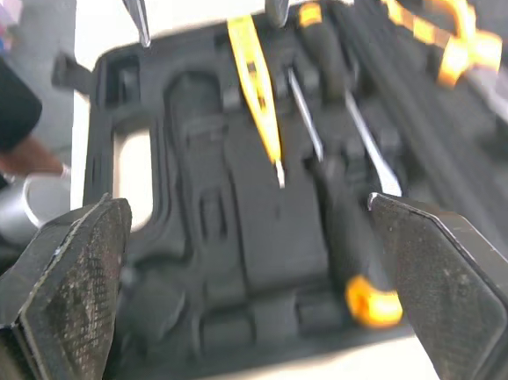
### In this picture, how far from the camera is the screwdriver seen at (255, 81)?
22.7 cm

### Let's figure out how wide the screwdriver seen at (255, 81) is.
1.6 cm

